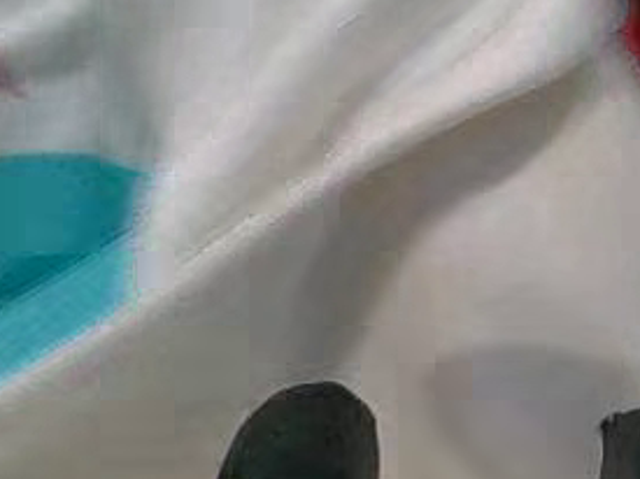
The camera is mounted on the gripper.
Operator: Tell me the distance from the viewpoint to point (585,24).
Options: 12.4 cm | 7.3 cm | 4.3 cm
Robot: 12.4 cm
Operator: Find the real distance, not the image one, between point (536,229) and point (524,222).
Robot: 0.2 cm
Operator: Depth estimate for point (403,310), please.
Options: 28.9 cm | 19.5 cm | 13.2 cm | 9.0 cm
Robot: 13.2 cm
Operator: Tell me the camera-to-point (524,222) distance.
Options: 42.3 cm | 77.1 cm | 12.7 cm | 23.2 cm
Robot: 12.7 cm
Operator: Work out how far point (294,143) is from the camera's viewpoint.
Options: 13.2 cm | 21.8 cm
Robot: 13.2 cm
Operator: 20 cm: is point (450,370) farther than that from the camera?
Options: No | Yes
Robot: No
